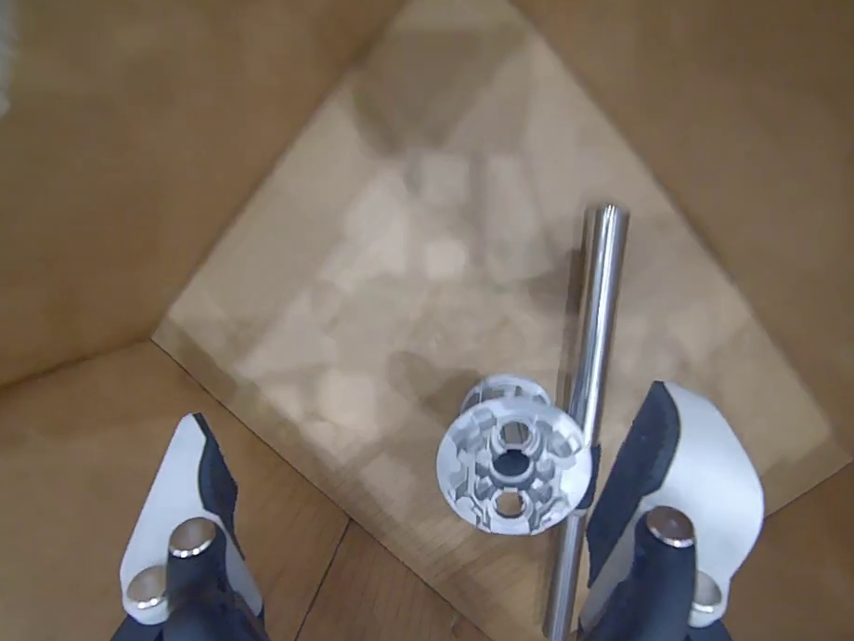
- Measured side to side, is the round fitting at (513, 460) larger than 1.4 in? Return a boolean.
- True
